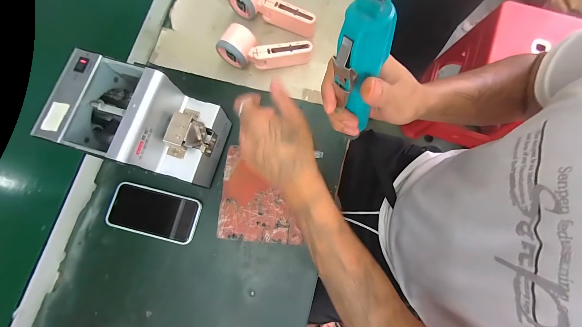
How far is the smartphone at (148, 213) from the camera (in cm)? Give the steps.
Edge pixels: (110, 202), (196, 224)
Actual size parallel to the image plane ≈ 14.8 cm
Size in the image = sqrt((196 - 110)^2 + (224 - 202)^2) = 89 px
Focal length ≈ 240 px
Depth = focal length * actual size / size in the image = 240 * 14.8 / 89 = 39.9 cm
